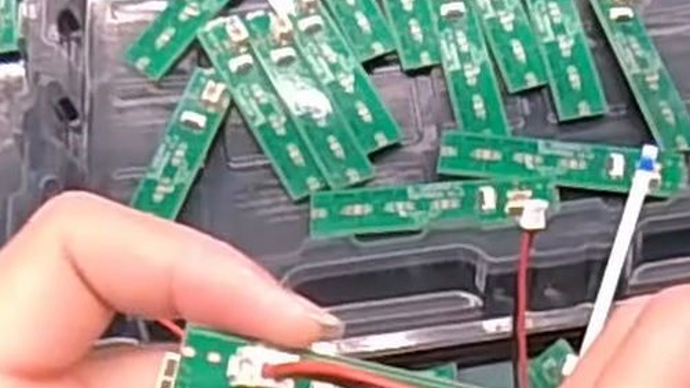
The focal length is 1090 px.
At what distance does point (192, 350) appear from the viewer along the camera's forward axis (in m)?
0.163

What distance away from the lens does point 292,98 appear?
397mm

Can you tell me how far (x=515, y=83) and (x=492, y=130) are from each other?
0.93 inches

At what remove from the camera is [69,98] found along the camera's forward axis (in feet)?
1.298

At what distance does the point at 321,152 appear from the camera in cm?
38.6

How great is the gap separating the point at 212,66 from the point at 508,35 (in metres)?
0.111

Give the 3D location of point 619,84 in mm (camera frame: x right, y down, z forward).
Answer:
(99, -39, 389)

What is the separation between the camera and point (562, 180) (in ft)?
1.218

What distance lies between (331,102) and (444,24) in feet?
0.180

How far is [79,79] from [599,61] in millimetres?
190

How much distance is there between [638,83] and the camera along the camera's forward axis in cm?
38.5

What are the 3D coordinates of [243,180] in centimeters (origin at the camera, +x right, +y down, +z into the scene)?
(-3.6, -0.5, 39.0)

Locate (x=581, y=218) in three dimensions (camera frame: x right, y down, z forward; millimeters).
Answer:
(75, 8, 342)

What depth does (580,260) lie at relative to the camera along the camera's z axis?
334 mm

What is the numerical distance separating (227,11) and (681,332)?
11.39 inches

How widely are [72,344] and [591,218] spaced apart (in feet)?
0.697

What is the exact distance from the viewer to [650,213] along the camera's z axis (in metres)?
0.340

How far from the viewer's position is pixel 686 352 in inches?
6.33
